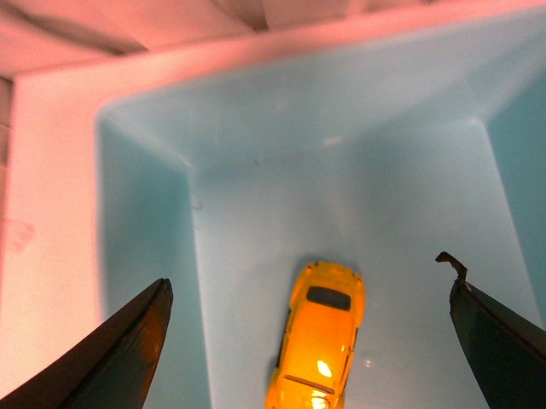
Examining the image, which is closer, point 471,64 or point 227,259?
point 471,64

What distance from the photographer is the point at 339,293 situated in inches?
8.07

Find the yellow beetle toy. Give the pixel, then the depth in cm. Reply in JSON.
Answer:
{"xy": [317, 336], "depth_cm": 19.6}

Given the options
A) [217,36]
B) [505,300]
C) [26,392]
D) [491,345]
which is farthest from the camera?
[217,36]

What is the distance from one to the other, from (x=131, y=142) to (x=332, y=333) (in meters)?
0.159

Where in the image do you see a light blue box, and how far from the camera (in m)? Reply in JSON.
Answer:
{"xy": [341, 145], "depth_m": 0.249}

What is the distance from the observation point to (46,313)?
10.05 inches

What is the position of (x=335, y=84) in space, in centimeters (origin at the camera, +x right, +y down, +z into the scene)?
(3.2, -6.4, 17.3)

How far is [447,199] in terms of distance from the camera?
0.763 feet

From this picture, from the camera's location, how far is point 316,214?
0.793 feet

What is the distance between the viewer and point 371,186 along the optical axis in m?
0.241

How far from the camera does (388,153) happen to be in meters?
0.244

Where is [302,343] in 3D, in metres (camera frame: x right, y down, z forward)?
(0.017, 0.078, 0.197)

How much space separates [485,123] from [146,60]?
0.880 feet

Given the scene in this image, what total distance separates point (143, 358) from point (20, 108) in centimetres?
30.3

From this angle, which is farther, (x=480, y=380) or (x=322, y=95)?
(x=322, y=95)

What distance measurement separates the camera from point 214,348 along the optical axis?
23.2 cm

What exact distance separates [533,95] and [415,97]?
0.068m

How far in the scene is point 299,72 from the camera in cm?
15.9
